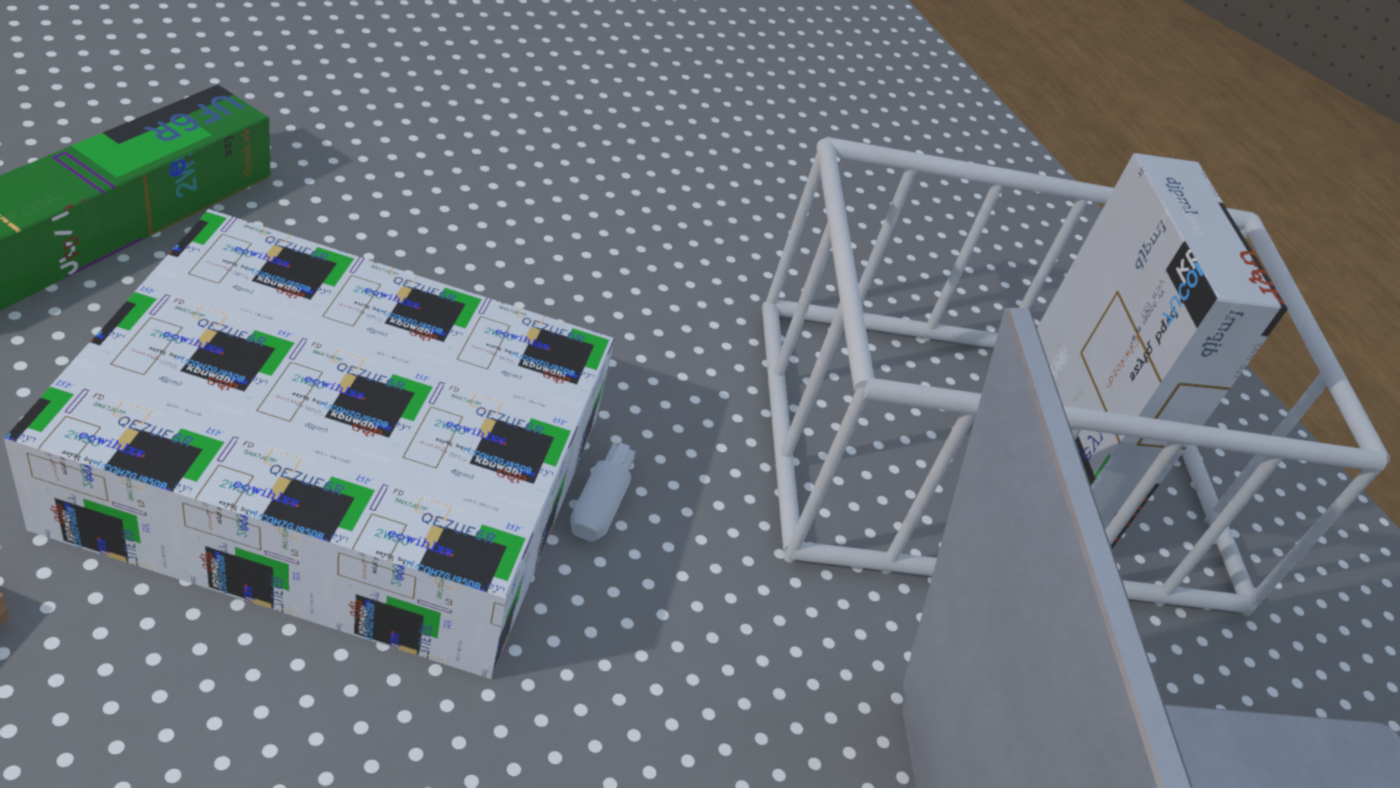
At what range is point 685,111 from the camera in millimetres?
846

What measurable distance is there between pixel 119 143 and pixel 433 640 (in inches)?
12.55

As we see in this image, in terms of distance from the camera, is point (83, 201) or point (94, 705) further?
point (83, 201)

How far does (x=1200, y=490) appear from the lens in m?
0.68

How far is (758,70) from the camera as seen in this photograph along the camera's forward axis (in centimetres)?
90.4

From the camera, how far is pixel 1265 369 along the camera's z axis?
2301mm

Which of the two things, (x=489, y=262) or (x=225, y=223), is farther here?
(x=489, y=262)

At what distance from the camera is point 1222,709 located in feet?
1.89

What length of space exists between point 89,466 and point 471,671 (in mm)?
167

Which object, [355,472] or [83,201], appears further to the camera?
[83,201]

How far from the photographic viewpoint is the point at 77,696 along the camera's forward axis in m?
0.47

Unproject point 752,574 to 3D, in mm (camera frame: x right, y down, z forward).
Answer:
(24, 84, 585)

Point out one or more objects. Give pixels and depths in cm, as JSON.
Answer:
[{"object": "plug", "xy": [602, 494], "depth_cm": 58.1}]

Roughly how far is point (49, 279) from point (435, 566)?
0.914ft

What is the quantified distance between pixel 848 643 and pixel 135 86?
0.52 meters

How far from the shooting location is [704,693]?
1.754ft

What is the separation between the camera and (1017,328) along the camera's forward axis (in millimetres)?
386

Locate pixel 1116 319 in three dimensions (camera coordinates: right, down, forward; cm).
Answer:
(19.4, -3.5, 58.7)
